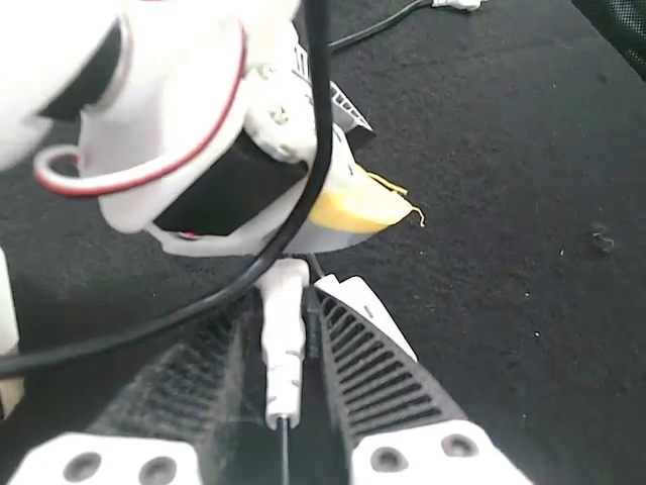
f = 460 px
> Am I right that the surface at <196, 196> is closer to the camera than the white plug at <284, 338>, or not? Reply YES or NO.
YES
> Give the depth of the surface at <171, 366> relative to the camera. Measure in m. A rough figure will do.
0.09 m
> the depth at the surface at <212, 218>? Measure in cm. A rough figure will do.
11 cm
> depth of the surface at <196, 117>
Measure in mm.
87 mm
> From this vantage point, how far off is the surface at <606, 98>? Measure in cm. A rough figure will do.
37 cm
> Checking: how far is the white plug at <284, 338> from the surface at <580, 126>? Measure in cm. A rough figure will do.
33 cm
